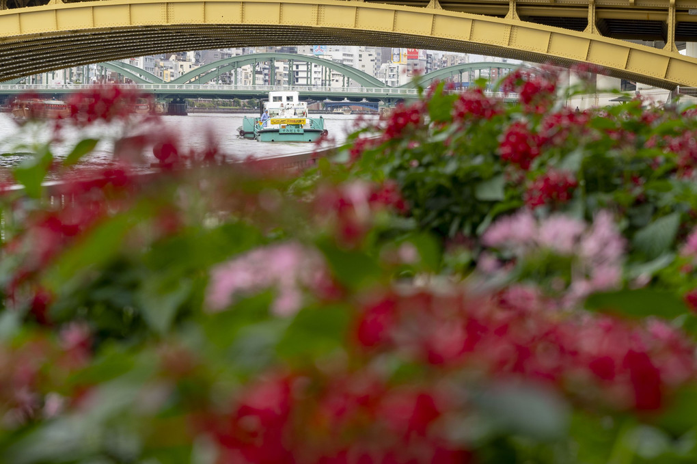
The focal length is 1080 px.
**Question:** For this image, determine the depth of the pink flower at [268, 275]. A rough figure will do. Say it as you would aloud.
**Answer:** Fifty-five centimetres

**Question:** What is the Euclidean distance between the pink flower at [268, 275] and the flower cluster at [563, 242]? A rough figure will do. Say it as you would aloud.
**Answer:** Fifteen centimetres

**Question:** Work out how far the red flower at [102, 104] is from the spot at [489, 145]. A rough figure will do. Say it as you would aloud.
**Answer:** Fifty centimetres

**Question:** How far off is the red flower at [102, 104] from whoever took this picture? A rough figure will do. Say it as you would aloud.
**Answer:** Seventy-nine centimetres

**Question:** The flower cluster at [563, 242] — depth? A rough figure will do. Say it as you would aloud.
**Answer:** Fifty-five centimetres

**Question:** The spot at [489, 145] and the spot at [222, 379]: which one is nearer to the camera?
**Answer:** The spot at [222, 379]

